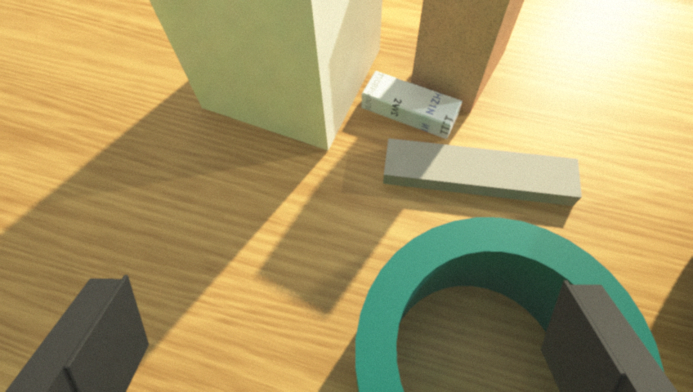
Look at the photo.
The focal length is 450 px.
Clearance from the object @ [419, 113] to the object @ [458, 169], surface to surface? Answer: Approx. 1.0 cm.
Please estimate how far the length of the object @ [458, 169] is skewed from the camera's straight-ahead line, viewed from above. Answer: Approx. 79°.
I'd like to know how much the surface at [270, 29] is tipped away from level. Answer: Approx. 90°.
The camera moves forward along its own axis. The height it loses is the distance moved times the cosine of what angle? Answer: Approx. 27°.
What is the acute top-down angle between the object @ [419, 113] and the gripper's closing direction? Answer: Approx. 25°.
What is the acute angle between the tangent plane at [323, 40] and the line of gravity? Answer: Approx. 0°.
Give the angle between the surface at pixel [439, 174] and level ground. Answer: Approx. 0°.
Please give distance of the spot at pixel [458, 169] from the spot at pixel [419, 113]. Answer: Approx. 3.8 cm.
